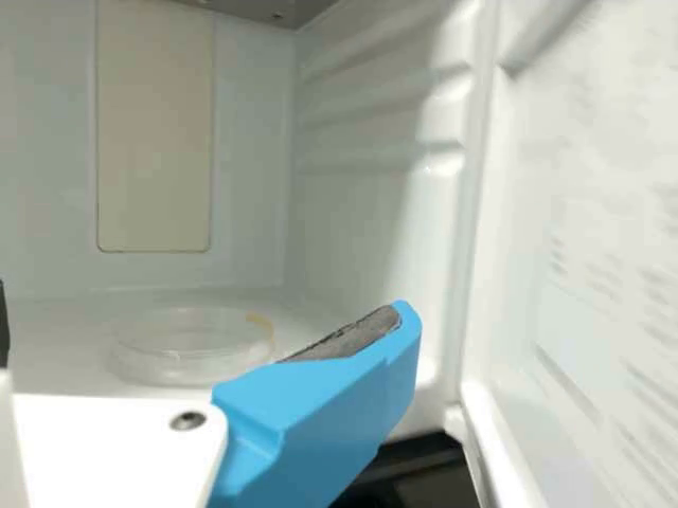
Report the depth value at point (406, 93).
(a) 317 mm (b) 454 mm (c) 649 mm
(a) 317 mm
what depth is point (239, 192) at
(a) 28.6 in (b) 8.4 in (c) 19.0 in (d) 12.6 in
(c) 19.0 in
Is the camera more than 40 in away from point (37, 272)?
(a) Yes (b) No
(b) No
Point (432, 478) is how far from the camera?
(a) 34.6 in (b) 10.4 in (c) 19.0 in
(b) 10.4 in
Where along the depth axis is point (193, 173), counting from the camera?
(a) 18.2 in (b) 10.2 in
(a) 18.2 in
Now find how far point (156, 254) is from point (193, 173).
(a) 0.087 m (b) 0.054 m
(a) 0.087 m
